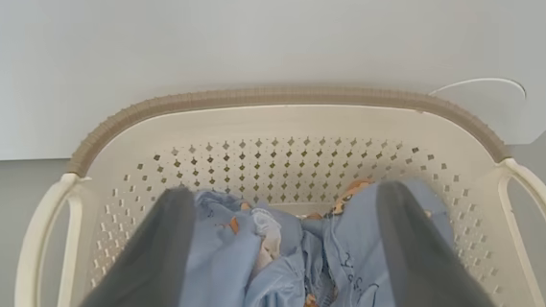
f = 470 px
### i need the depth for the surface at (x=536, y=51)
About 33.4cm.

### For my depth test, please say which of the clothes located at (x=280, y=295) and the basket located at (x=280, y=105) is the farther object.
The basket.

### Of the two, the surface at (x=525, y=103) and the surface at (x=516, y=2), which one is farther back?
The surface at (x=525, y=103), it's more distant.

